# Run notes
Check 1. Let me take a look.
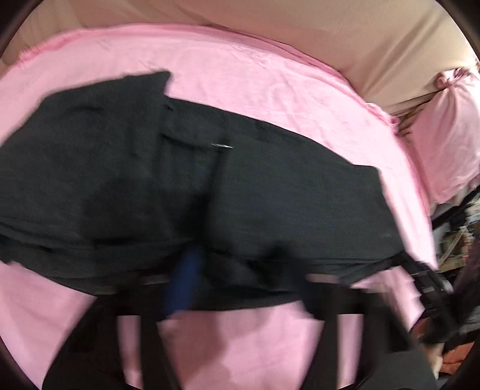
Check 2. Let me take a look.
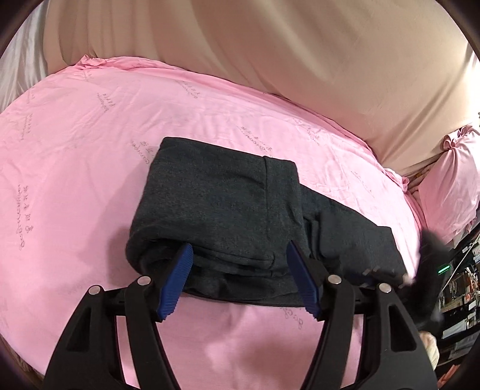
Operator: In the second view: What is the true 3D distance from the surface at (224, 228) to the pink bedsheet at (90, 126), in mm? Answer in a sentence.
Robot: It's about 302 mm.
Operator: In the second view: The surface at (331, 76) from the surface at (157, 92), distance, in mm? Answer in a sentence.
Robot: They're about 429 mm apart.
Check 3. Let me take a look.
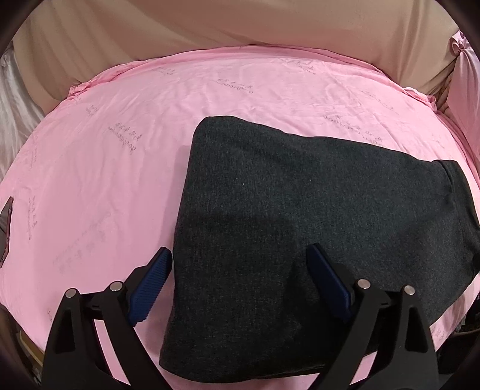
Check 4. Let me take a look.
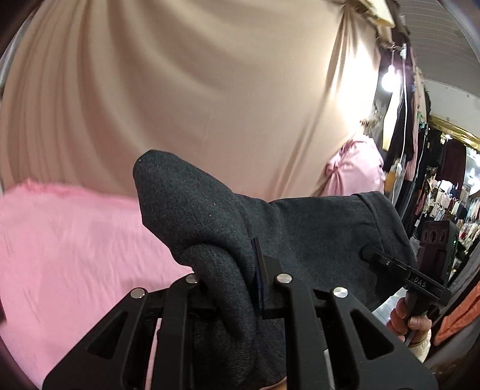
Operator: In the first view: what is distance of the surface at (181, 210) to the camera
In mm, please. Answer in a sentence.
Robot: The surface at (181, 210) sits about 135 mm away.
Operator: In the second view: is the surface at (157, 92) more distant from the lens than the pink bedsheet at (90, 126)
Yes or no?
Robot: yes
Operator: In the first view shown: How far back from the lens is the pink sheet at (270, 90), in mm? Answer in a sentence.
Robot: The camera is 279 mm from the pink sheet at (270, 90).
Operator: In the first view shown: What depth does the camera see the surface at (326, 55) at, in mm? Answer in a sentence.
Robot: It's roughly 361 mm from the lens.
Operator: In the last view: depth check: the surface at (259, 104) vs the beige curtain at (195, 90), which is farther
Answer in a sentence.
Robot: It's the surface at (259, 104).
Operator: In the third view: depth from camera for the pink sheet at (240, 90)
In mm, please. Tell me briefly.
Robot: Approximately 283 mm.
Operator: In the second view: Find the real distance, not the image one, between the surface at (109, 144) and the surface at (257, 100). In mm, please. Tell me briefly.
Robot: Best guess: 406 mm.
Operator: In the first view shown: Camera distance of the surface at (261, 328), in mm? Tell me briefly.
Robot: Roughly 125 mm.
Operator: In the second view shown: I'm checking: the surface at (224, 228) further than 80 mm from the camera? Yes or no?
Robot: yes
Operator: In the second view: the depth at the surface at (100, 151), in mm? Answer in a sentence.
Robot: It's roughly 216 mm from the lens.
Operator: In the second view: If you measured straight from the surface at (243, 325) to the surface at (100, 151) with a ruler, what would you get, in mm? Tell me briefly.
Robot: Straight line: 298 mm.
